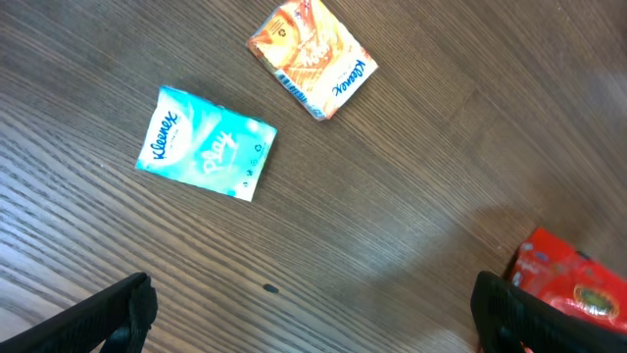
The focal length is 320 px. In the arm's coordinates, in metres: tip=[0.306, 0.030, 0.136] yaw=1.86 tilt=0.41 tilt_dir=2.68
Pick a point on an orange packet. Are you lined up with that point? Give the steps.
Orange packet: pixel (304, 44)
Where the gripper would land: (255, 190)
Error right in the picture ≈ 0.029 m
Error up in the picture ≈ 0.099 m
Picture right, in the arm's axes = (cos(yaw), sin(yaw)) = (cos(1.86), sin(1.86)) = (-0.285, 0.958)
Picture up, in the arm's axes = (-sin(yaw), cos(yaw)) = (-0.958, -0.285)
Move = error right * picture right + error up * picture up = 0.029 * (-0.285, 0.958) + 0.099 * (-0.958, -0.285) = (-0.103, 0.000) m
Goal = tip + move = (0.306, 0.030) + (-0.103, 0.000) = (0.203, 0.030) m
Length of the move = sqrt((-0.103)^2 + 0.000^2) = 0.103 m
Lined up (within 0.02 m)? 0.103 >= 0.02, so no
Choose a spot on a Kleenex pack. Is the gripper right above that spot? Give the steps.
Kleenex pack: pixel (208, 143)
Where the gripper would land: (255, 190)
Error right in the picture ≈ -0.031 m
Error up in the picture ≈ 0.036 m
Picture right, in the arm's axes = (cos(yaw), sin(yaw)) = (cos(1.86), sin(1.86)) = (-0.285, 0.958)
Picture up, in the arm's axes = (-sin(yaw), cos(yaw)) = (-0.958, -0.285)
Move = error right * picture right + error up * picture up = -0.031 * (-0.285, 0.958) + 0.036 * (-0.958, -0.285) = (-0.026, -0.040) m
Goal = tip + move = (0.306, 0.030) + (-0.026, -0.040) = (0.280, -0.010) m
Length of the move = sqrt((-0.026)^2 + (-0.040)^2) = 0.048 m
Lined up (within 0.02 m)? 0.048 >= 0.02, so no
